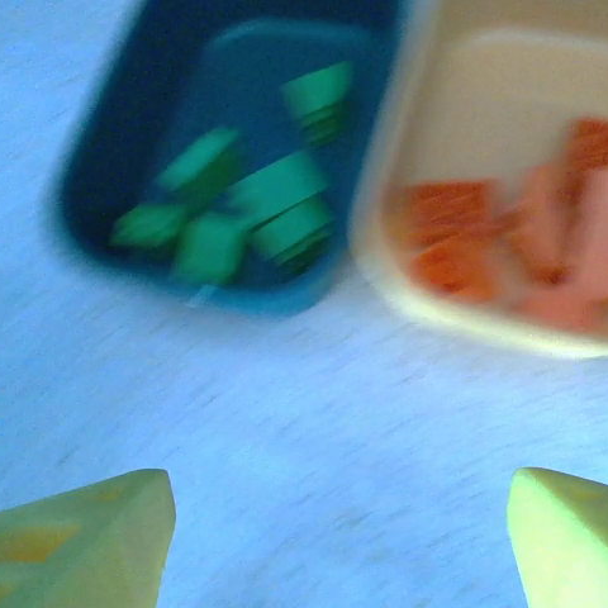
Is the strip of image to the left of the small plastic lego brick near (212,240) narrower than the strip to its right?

yes

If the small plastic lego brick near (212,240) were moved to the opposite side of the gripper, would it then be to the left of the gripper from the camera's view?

no

